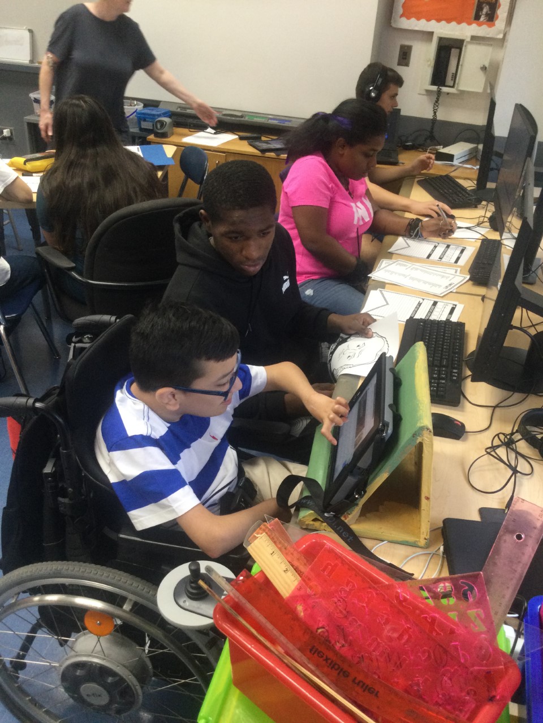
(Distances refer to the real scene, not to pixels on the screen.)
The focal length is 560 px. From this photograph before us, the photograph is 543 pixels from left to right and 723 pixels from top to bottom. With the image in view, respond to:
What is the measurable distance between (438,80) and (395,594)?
3.51 metres

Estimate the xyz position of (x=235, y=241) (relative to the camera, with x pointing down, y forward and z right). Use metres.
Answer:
(-0.29, 1.37, -0.09)

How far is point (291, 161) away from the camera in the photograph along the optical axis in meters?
2.06

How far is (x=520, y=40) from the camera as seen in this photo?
3158 millimetres

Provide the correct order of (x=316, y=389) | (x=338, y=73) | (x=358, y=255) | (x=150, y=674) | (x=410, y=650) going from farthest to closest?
(x=338, y=73) → (x=358, y=255) → (x=316, y=389) → (x=150, y=674) → (x=410, y=650)

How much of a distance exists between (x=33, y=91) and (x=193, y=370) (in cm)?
395

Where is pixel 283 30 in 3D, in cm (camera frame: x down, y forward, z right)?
(-207, 351, 8)

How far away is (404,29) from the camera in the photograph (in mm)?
3428

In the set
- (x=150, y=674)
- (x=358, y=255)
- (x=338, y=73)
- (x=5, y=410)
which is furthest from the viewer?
(x=338, y=73)

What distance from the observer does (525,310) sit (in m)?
1.76

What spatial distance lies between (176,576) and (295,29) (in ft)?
11.7

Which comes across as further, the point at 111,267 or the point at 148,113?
the point at 148,113

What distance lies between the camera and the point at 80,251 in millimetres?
2113

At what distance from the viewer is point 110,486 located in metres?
1.03

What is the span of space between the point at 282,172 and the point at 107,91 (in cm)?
160

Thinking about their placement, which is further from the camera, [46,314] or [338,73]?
[338,73]

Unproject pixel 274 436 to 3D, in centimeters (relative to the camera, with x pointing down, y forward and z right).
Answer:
(19, 139, 1)

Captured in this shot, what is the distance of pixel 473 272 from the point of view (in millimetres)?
1954

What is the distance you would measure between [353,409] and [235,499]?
1.06 ft

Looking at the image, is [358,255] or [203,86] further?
[203,86]

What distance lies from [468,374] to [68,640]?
114 cm

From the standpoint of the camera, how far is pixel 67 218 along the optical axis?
2021 mm

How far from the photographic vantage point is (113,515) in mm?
1140
